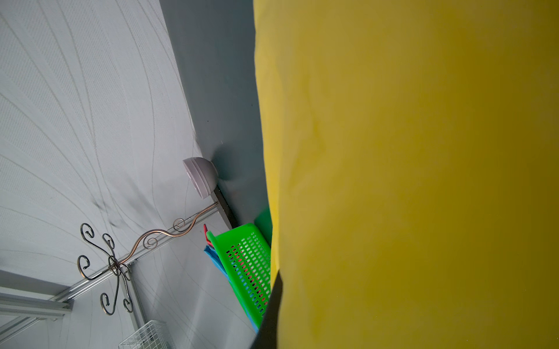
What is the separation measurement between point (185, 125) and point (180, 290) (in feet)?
1.94

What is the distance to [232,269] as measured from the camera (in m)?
0.37

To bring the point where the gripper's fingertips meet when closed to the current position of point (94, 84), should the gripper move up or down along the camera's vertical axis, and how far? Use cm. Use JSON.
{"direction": "up", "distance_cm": 21.8}

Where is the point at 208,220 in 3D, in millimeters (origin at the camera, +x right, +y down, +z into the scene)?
(-346, 211, 917)

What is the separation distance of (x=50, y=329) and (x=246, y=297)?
780mm

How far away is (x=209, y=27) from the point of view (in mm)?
233

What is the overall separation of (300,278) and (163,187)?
0.76 metres

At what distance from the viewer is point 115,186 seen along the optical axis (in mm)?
588

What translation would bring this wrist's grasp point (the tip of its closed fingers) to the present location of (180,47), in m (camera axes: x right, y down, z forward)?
(-0.186, -0.258, 0.254)

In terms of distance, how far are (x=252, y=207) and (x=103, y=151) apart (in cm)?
42.1

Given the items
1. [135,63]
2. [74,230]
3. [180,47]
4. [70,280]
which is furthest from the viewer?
[70,280]

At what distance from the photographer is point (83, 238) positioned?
62.3cm

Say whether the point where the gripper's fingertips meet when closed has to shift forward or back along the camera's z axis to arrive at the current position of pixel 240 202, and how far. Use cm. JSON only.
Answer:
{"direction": "forward", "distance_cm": 37.9}

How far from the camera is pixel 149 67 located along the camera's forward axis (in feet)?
1.43

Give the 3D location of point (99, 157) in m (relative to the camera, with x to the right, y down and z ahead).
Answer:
(-0.471, -0.034, 0.503)

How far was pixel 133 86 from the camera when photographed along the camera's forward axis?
0.44m

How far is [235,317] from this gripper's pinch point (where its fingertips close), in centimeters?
81.8

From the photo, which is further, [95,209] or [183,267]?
[183,267]

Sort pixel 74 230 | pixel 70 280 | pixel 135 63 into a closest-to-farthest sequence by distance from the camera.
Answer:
1. pixel 135 63
2. pixel 74 230
3. pixel 70 280

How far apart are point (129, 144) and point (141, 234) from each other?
0.44 metres

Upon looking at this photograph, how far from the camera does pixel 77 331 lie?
0.64 m

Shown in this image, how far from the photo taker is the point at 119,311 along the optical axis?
26.87 inches

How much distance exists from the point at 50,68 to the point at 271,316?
54.8 centimetres

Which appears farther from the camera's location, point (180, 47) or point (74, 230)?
point (74, 230)

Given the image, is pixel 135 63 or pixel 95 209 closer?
pixel 135 63

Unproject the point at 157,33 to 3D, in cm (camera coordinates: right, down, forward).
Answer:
(-25.6, -26.6, 40.1)

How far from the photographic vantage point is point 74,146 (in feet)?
1.49
